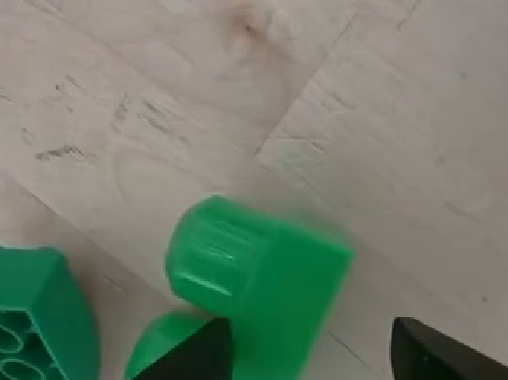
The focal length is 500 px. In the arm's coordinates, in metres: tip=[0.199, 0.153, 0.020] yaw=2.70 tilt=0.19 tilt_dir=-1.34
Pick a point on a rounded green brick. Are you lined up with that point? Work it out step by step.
Rounded green brick: pixel (252, 319)
Where the gripper would land: (310, 332)
Offset right in the image ≈ -0.014 m
Offset up in the image ≈ 0.003 m
Image right, in the arm's axes = (cos(yaw), sin(yaw)) = (cos(2.70), sin(2.70)) = (-0.904, 0.427)
Image up, in the arm's axes = (-sin(yaw), cos(yaw)) = (-0.427, -0.904)
Move = offset right × image right + offset up × image up = -0.014 × (-0.904, 0.427) + 0.003 × (-0.427, -0.904) = (0.011, -0.009) m
Goal = tip + move = (0.199, 0.153) + (0.011, -0.009) = (0.210, 0.144) m
Length of the move = √(0.011² + (-0.009)²) = 0.014 m
Lined up (within 0.02 m)? 0.014 < 0.02, so yes
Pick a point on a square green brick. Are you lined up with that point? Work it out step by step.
Square green brick: pixel (8, 319)
Where the gripper would land: (310, 332)
Offset right in the image ≈ -0.075 m
Offset up in the image ≈ 0.000 m
Image right, in the arm's axes = (cos(yaw), sin(yaw)) = (cos(2.70), sin(2.70)) = (-0.904, 0.427)
Image up, in the arm's axes = (-sin(yaw), cos(yaw)) = (-0.427, -0.904)
Move = offset right × image right + offset up × image up = -0.075 × (-0.904, 0.427) + 0.000 × (-0.427, -0.904) = (0.068, -0.032) m
Goal = tip + move = (0.199, 0.153) + (0.068, -0.032) = (0.267, 0.121) m
Length of the move = √(0.068² + (-0.032)²) = 0.075 m
Lined up (within 0.02 m)? 0.075 ≥ 0.02, so no
